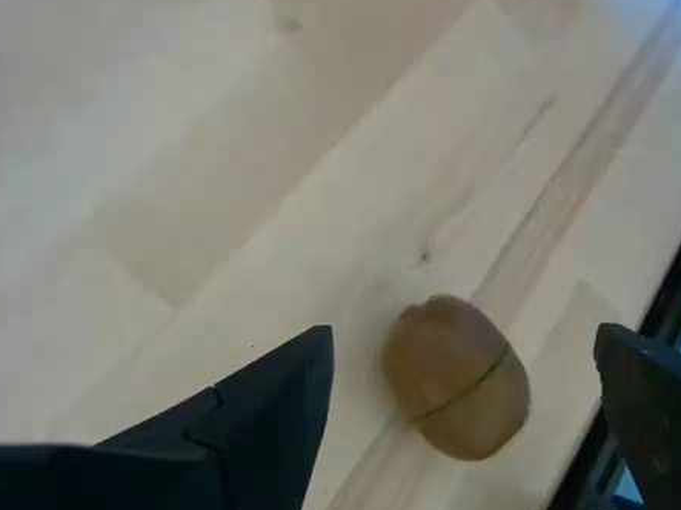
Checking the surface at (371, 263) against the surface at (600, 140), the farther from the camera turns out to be the surface at (600, 140).
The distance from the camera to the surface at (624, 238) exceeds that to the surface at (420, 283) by 4 centimetres.
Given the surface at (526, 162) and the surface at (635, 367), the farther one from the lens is the surface at (526, 162).
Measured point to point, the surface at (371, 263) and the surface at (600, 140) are 16 centimetres apart.
